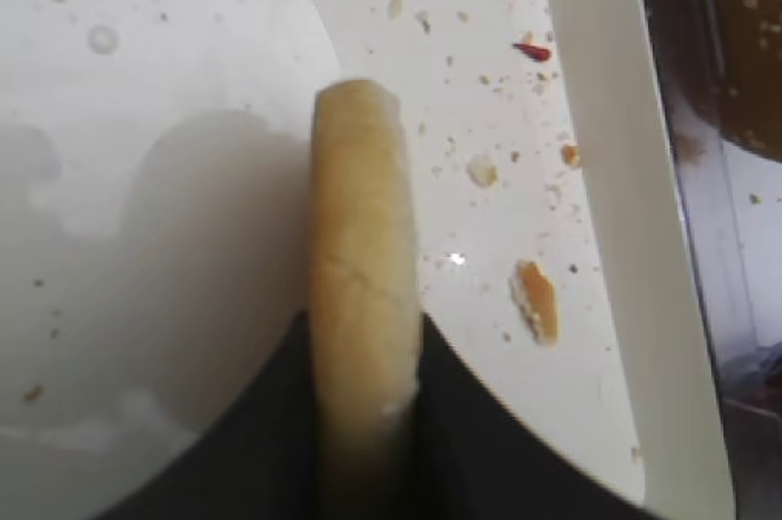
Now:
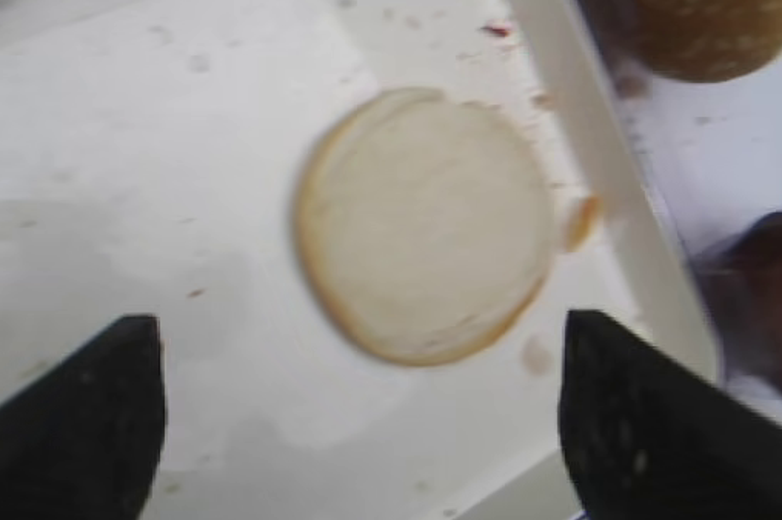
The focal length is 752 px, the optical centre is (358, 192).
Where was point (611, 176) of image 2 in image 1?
[649, 268]
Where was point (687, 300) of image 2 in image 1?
[717, 443]
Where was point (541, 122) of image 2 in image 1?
[568, 182]
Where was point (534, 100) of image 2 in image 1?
[565, 152]
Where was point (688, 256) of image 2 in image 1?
[712, 369]
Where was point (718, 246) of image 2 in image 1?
[748, 362]
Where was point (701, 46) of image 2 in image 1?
out of view
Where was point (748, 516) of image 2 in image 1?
on the gripper
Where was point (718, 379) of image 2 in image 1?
out of view
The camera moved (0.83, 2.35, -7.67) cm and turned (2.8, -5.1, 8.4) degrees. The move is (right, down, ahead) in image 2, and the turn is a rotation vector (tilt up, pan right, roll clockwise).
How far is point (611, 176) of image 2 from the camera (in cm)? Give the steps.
Match in image 1: (649, 268)
Lens distortion: small
Without the rotation = (649, 268) rotated by (-2.8, 5.1, -8.4) degrees = (742, 259)
Parallax in x = 742 - 611 = 131 px
Pixels from centre = 742 - 358 = 384 px
Depth = (focal length × move right - pixels from centre × move ahead) / parallax = (752 × 0.83 - 384 × (-7.67)) / 131 = (624.16 - (-2945.28)) / 131 = 3569.44 / 131 = 27.2 cm
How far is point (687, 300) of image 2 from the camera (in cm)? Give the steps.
Match in image 1: (717, 443)
Lens distortion: small
Without the rotation = (717, 443) rotated by (-2.8, 5.1, -8.4) degrees = (849, 434)
Parallax in x = 849 - 687 = 162 px
Pixels from centre = 849 - 358 = 491 px
Depth = (focal length × move right - pixels from centre × move ahead) / parallax = (752 × 0.83 - 491 × (-7.67)) / 162 = (624.16 - (-3765.97)) / 162 = 4390.13 / 162 = 27.1 cm
